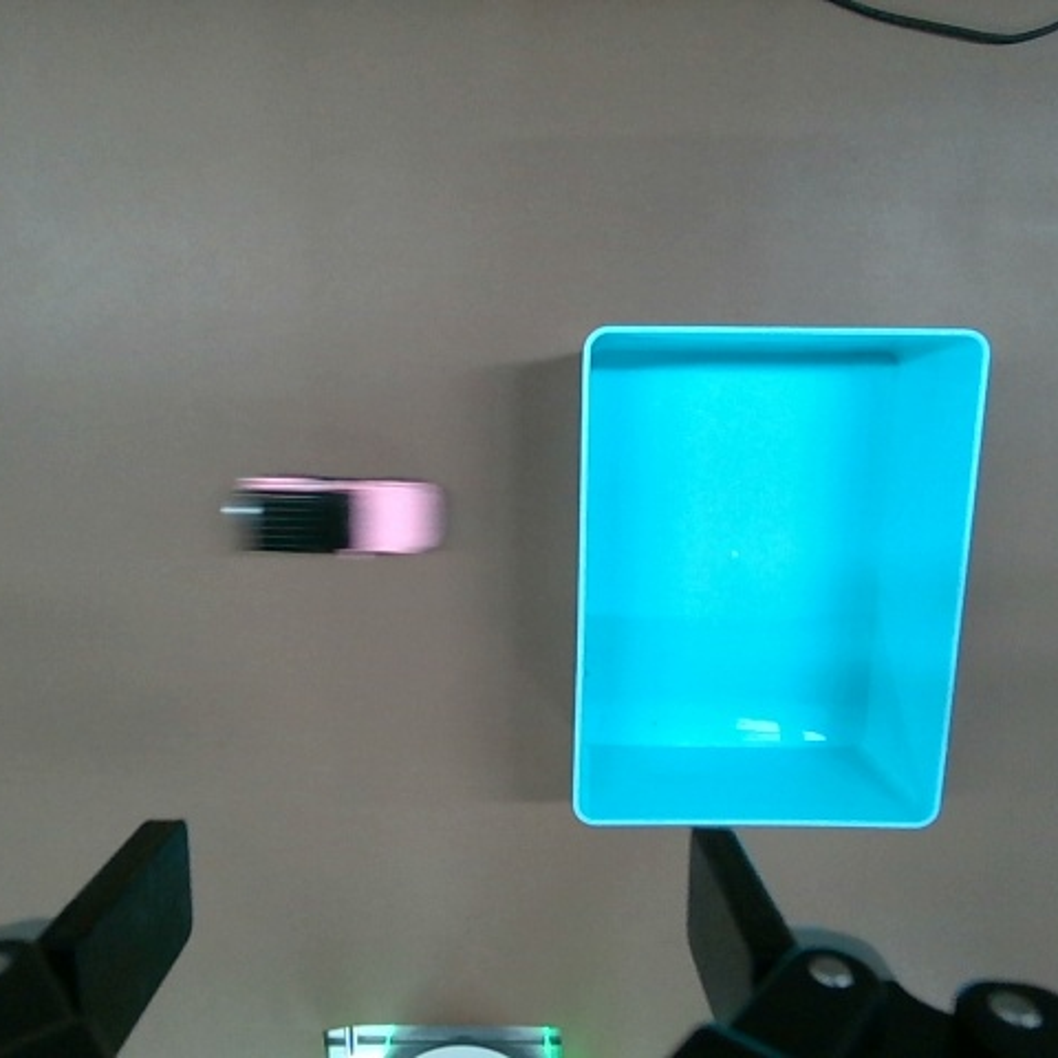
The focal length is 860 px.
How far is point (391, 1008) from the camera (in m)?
0.676
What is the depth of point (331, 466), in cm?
60.1
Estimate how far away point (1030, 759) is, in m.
0.629
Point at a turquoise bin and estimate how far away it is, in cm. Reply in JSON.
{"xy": [779, 474], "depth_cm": 59.6}
